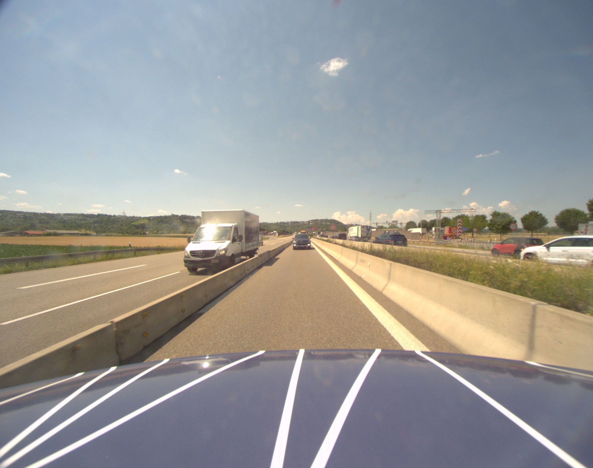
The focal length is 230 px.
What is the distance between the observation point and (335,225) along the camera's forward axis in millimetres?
32203

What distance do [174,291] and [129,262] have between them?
1223 centimetres

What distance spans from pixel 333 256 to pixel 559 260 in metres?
10.5

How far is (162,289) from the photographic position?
24.8ft

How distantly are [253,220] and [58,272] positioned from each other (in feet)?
35.3

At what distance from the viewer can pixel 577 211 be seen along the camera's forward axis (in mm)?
64774

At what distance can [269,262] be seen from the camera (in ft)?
47.1

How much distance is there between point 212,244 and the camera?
10.1 metres

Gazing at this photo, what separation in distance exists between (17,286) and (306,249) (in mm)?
19549

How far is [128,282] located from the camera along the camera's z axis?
9.00m

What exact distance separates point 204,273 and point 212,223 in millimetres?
2686

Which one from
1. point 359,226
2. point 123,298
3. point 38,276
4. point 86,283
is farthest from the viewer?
point 359,226

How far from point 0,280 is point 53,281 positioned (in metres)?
3.02

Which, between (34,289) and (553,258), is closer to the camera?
(34,289)

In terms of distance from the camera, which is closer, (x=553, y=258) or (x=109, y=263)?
(x=553, y=258)

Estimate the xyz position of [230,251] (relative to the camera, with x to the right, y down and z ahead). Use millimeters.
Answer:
(-2950, 767, 10133)

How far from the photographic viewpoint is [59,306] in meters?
6.02

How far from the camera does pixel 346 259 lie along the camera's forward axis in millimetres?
11032

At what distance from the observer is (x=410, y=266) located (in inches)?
241

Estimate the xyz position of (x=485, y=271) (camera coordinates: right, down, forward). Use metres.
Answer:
(4.62, 0.92, 5.35)

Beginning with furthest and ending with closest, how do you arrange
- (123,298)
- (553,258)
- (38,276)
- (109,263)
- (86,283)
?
(109,263), (38,276), (553,258), (86,283), (123,298)

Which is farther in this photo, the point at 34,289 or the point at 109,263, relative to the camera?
the point at 109,263

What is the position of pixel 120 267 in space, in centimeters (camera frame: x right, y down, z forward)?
(-1040, 201, 1359)
